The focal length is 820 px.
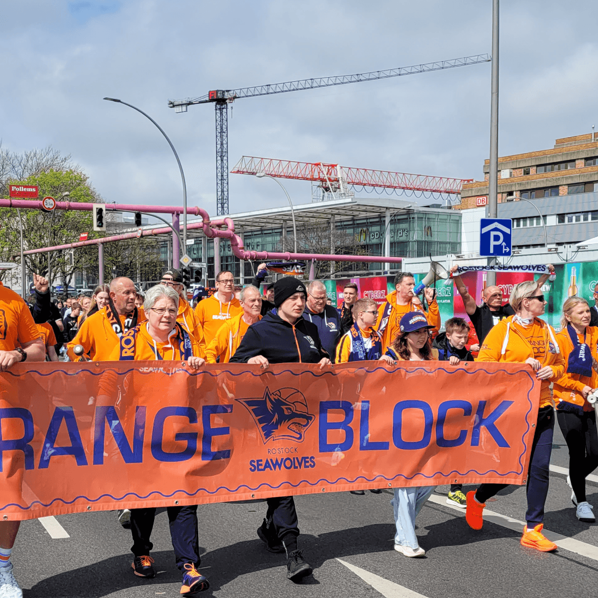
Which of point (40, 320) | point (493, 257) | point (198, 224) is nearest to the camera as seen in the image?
point (40, 320)

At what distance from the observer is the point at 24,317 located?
15.2 ft

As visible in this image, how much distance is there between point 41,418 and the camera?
4806 millimetres

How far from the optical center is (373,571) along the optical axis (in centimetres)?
512

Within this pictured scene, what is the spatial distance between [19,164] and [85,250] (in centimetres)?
1612

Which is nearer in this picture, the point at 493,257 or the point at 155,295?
the point at 155,295

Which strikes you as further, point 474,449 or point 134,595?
point 474,449

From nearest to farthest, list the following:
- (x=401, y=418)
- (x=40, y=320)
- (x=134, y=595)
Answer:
(x=134, y=595) → (x=401, y=418) → (x=40, y=320)

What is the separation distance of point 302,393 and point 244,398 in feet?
1.32

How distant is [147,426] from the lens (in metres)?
5.05

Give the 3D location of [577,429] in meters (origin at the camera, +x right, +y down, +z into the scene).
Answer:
(2.12, 1.00, 6.35)

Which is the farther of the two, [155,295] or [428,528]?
[428,528]

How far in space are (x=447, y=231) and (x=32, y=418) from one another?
2829 inches

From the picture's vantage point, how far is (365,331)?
7.86 m

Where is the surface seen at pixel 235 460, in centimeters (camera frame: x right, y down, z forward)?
(-40, 103, 522)

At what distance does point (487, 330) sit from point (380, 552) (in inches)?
169

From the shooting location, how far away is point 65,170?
6033 centimetres

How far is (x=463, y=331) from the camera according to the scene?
722cm

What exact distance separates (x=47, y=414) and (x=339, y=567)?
80.9 inches

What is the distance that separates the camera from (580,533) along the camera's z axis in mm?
6070

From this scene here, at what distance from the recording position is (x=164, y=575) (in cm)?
504

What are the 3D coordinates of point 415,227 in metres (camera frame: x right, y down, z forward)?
(9.87, -6.07, 70.34)

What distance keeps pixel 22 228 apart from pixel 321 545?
58.8 metres
